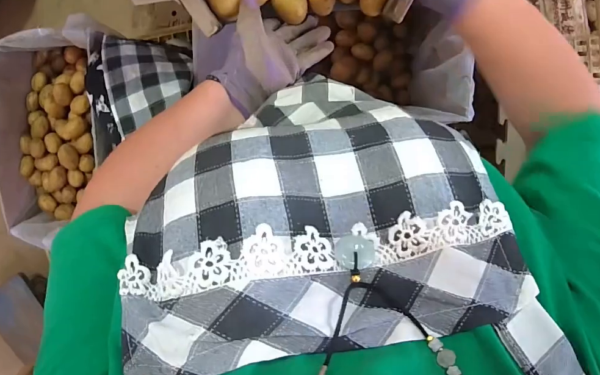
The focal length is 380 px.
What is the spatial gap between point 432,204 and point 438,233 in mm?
22

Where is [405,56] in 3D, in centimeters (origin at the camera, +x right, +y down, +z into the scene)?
(24.7, -29.9, 80.6)

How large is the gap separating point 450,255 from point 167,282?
151 millimetres

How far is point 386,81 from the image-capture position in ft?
2.686

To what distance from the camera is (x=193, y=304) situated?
177 mm

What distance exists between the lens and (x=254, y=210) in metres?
0.210

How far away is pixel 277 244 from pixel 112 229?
0.133 m

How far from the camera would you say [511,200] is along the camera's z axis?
22.7 cm

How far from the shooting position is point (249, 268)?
7.30 inches

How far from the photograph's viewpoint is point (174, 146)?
31.3 centimetres

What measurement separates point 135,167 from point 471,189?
25.5 centimetres

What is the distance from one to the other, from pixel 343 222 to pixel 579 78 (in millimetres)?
249

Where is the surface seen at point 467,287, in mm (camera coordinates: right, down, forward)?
(89, 56, 182)

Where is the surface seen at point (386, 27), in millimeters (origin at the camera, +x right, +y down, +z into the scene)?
(204, -368, 803)

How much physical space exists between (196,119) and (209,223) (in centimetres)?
15.5

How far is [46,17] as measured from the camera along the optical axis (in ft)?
3.733

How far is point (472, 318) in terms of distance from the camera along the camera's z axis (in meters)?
0.172

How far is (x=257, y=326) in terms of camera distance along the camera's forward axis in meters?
0.165
